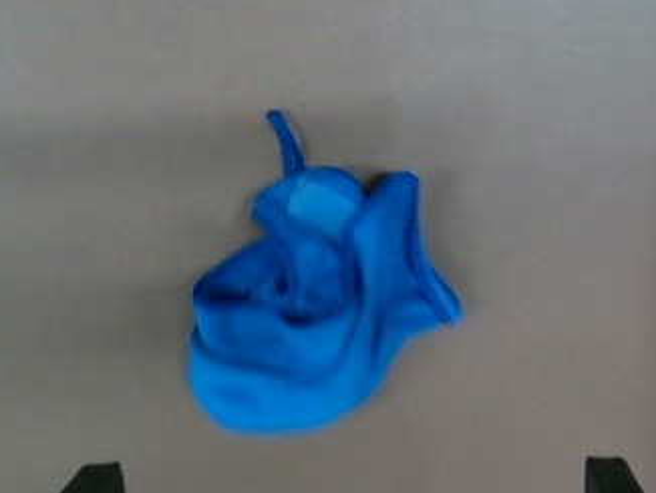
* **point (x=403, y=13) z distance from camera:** 38cm.
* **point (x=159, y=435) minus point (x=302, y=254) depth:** 7cm.
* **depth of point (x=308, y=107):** 40cm.
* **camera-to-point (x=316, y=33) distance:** 39cm.
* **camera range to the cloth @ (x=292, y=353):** 39cm.
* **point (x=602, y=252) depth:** 40cm.
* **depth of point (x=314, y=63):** 39cm.
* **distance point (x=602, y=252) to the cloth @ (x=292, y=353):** 17cm.
